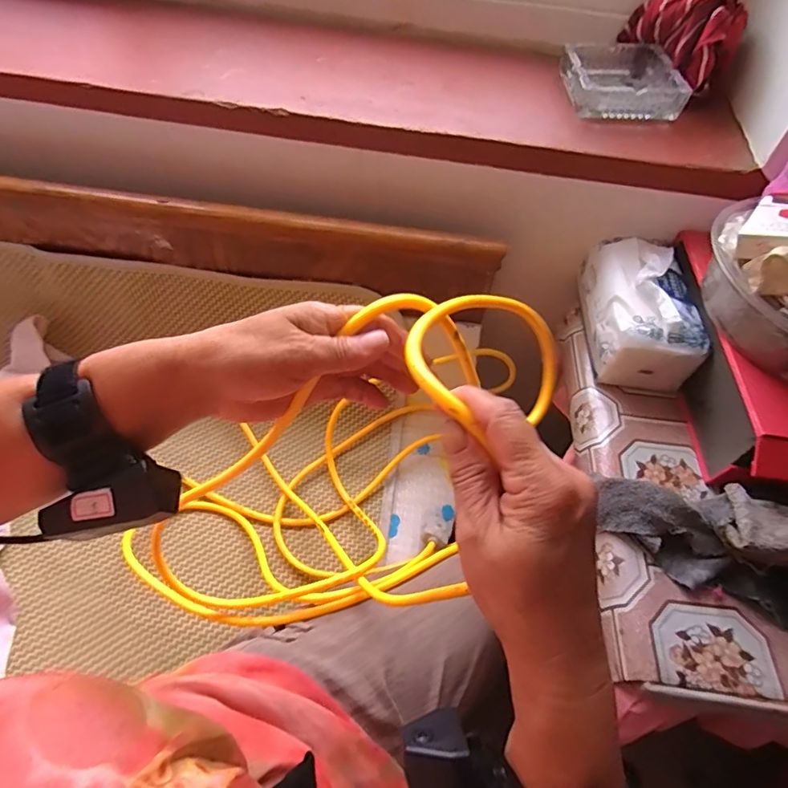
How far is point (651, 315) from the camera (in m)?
0.514
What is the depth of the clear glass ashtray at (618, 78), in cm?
57.7
